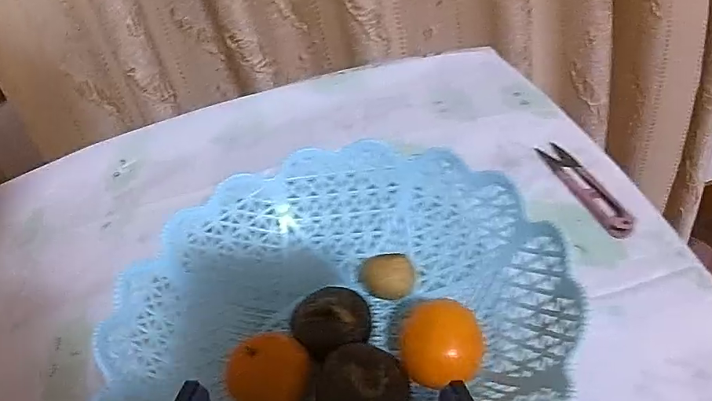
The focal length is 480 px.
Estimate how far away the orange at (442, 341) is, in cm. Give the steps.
Physical span ≈ 3.5 cm
Opposite edges: (400, 353), (480, 331)
Span in the image = √((480 − 400)² + (353 − 331)²) = 83 px
Depth = focal length × physical span / span in the image = 480 × 3.5 / 83 = 20.2 cm
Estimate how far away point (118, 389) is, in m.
0.197
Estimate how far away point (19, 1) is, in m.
0.506
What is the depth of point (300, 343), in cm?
21.5
